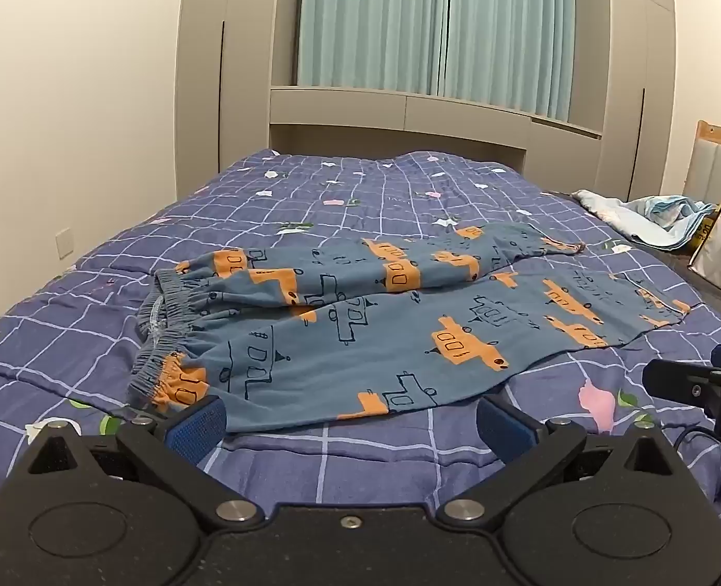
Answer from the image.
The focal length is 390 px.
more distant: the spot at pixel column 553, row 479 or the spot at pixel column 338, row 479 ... The spot at pixel column 338, row 479
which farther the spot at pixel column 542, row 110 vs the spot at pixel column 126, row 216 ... The spot at pixel column 542, row 110
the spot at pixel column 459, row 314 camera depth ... 1.3 feet
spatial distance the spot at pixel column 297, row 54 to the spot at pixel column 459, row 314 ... 7.6 feet
